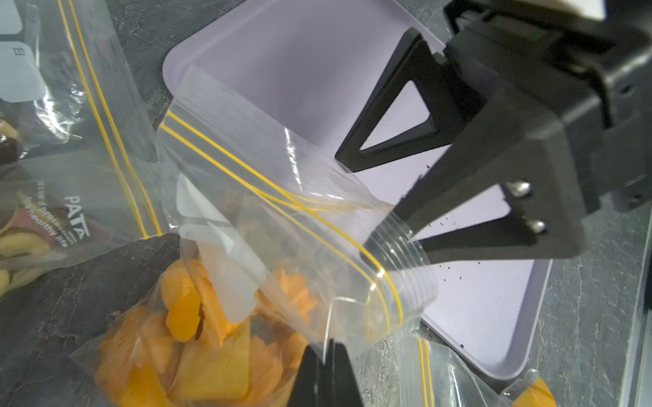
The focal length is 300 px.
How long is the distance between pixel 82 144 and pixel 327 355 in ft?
0.552

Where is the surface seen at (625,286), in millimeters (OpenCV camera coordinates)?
(335, 87, 345)

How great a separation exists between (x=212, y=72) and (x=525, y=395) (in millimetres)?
340

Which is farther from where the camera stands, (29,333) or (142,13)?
(142,13)

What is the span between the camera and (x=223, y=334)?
5.36 inches

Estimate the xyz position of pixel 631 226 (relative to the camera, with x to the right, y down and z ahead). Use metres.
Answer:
(0.382, 0.026, 0.383)

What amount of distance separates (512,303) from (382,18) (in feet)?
1.038

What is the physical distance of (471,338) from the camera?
261 millimetres

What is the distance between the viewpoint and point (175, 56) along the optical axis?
0.246m

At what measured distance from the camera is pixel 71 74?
0.156 meters

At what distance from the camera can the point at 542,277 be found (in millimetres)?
299

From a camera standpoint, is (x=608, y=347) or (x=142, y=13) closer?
(x=142, y=13)

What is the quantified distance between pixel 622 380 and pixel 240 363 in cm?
37.8

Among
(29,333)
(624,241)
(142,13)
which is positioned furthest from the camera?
(624,241)

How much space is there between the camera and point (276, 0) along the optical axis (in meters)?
0.307

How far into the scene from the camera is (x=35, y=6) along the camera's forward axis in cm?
14.8

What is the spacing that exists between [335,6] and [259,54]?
0.388ft

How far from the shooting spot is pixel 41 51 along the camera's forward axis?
0.148 m

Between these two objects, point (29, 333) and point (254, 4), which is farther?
point (254, 4)

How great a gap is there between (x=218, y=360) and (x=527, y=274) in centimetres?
29.5

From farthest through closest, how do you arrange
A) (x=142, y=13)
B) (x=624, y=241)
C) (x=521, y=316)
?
(x=624, y=241) > (x=521, y=316) > (x=142, y=13)

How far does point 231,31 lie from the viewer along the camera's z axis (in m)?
0.274

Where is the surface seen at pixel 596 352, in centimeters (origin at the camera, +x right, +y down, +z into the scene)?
(26.3, 13.6, 30.2)
